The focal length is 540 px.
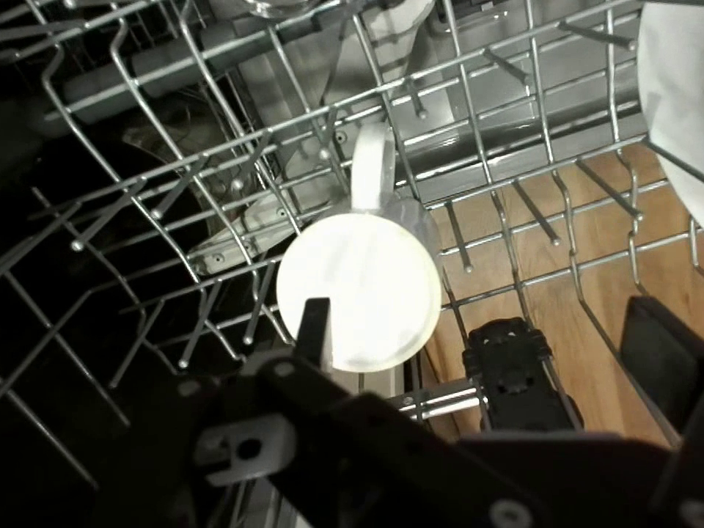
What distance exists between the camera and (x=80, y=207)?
1.078 ft

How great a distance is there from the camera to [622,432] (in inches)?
48.53

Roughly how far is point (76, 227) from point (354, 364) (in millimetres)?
206

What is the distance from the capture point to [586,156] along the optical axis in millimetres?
328

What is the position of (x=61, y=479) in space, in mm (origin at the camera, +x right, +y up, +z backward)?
(-165, -123, -316)

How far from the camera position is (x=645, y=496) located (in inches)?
3.17

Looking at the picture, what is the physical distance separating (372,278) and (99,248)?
206 millimetres

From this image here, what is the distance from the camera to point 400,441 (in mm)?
86

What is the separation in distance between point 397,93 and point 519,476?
10.09 inches

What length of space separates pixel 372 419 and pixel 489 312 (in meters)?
1.037

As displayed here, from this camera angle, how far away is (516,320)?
38.5 cm

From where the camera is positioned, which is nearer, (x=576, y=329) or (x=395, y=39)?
(x=395, y=39)

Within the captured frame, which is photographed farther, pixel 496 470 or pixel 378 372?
pixel 378 372

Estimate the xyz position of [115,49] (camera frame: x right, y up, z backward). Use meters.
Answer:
(-0.121, 0.110, -0.284)

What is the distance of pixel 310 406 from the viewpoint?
10.1 centimetres

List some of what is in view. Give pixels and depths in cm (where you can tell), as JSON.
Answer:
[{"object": "mug", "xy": [377, 290], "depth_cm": 25.5}, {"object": "tines", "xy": [534, 213]}]

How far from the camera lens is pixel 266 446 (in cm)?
11.6

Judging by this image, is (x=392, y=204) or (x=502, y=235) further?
(x=502, y=235)
